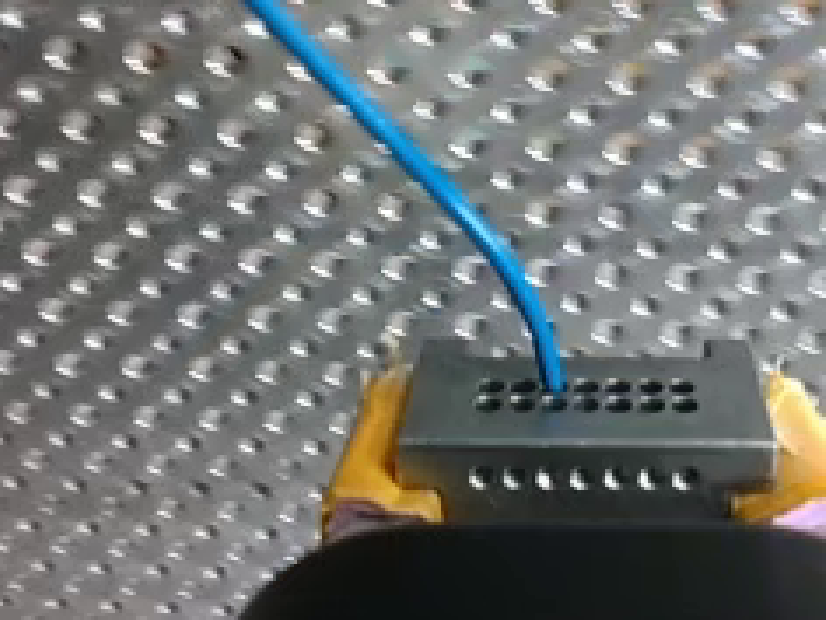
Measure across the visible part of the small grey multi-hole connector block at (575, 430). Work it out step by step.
Real size ~ 4.1 cm
Opposite edges: (400, 430), (771, 430)
Size in pixels = 771 - 400 = 371 px
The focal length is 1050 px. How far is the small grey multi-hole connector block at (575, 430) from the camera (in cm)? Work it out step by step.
Depth = focal length * real size / size in pixels = 1050 * 4.1 / 371 = 11.6 cm
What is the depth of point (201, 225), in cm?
29.6
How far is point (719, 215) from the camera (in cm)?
28.9
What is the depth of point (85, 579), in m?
0.382
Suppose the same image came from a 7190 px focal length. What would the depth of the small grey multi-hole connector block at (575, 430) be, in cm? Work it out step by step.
Depth = focal length * real size / size in pixels = 7190 * 4.1 / 371 = 79.5 cm
